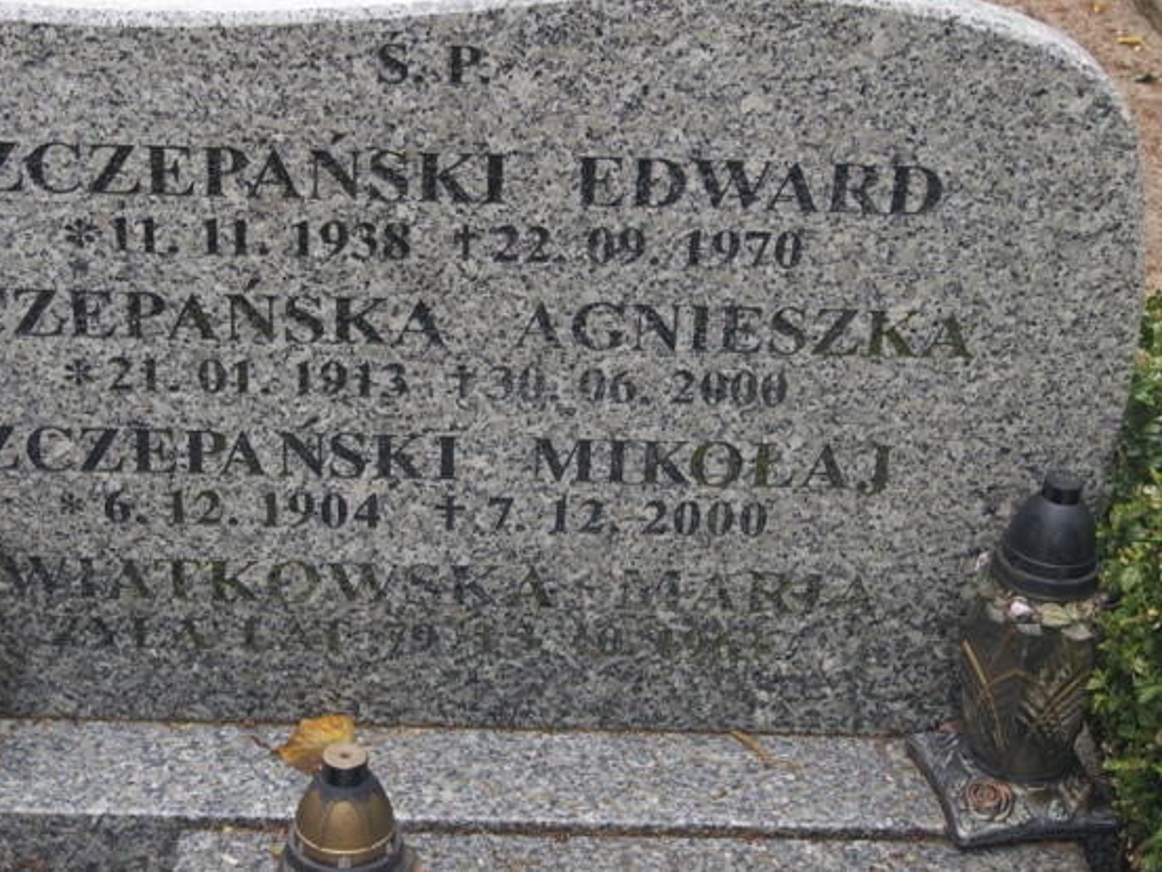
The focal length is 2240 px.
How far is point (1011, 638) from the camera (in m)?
1.741
